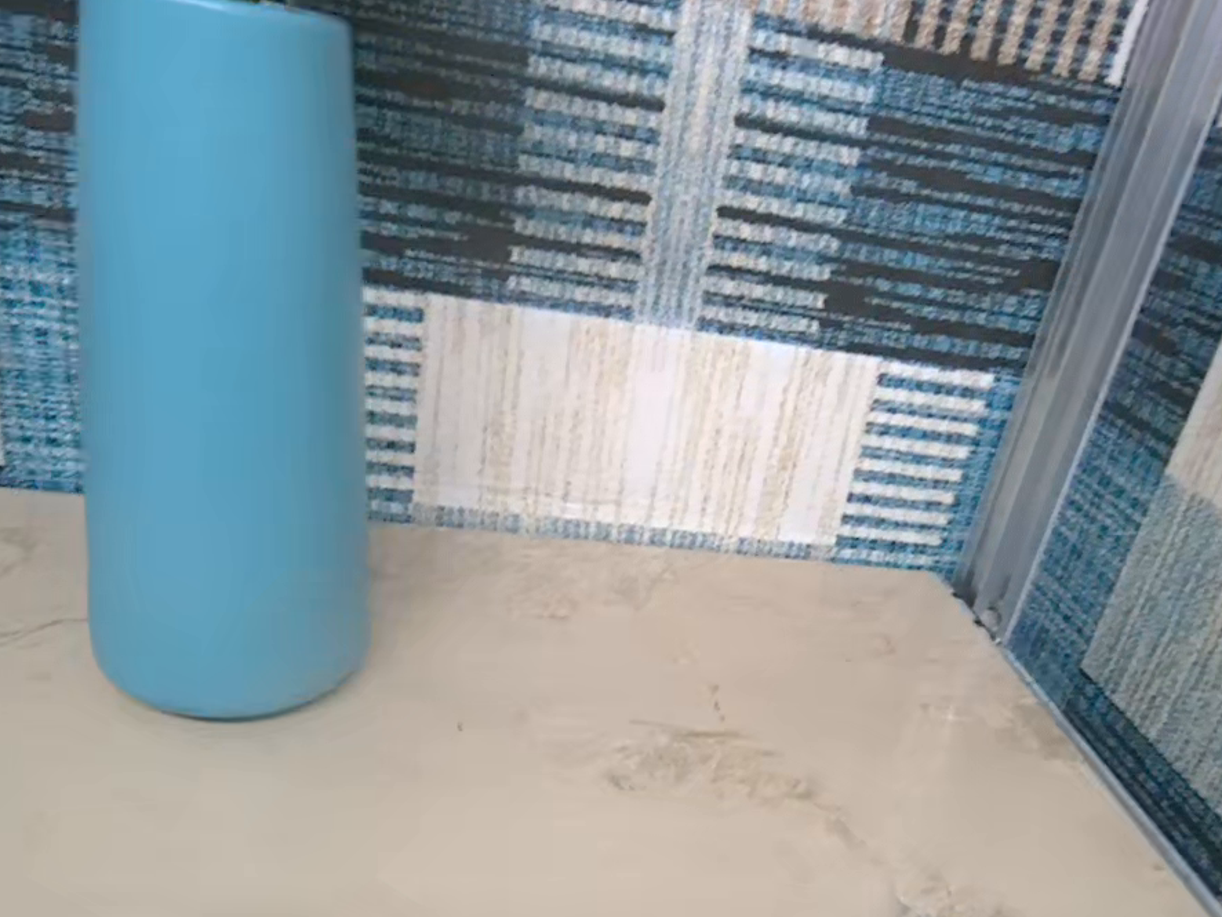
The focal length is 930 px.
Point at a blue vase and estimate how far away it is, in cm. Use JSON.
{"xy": [222, 316], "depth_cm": 28.1}
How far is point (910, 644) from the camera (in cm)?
48.0
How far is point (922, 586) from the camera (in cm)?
53.7
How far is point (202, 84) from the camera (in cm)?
25.5
